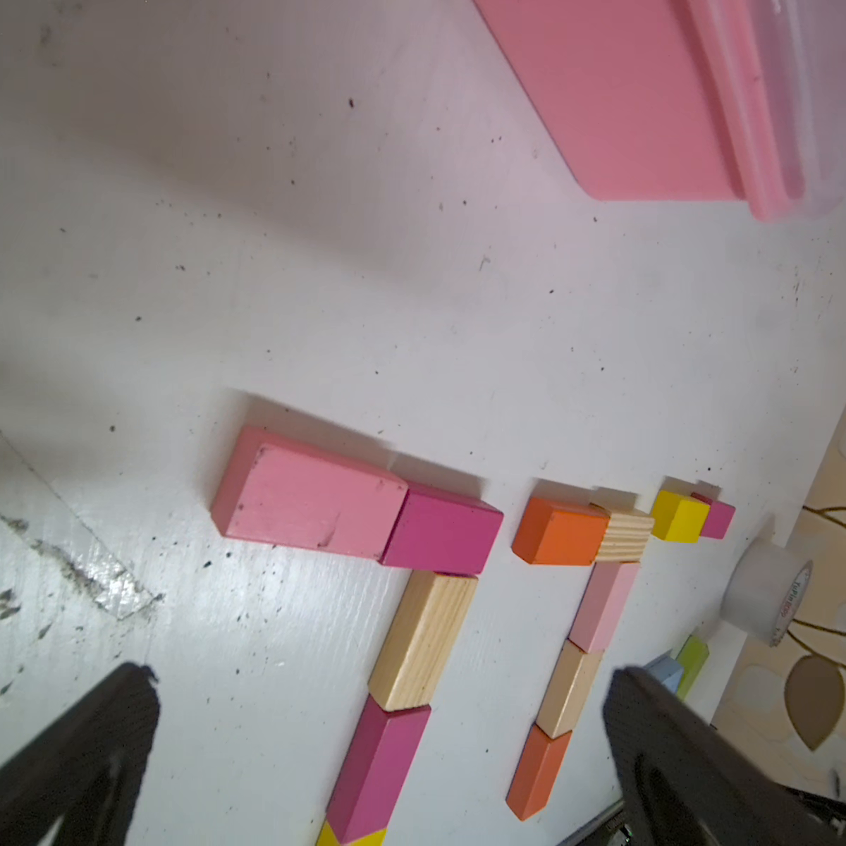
Operator: From the wrist camera view, how far is the pink block located at x=304, y=498 from the fingertips? [mm] A rough figure will do. Don't use digits.
Robot: sixty-two millimetres
Operator: From the wrist camera view, how far is the orange block located at x=562, y=530 from the fingertips? [mm] A rough figure will do. Don't use digits.
Robot: one hundred seventy-one millimetres
Operator: From the wrist camera view, how far is the wood block located at x=436, y=601 from the fingertips? [mm] A rough figure will do. Don't use digits.
Robot: one hundred six millimetres
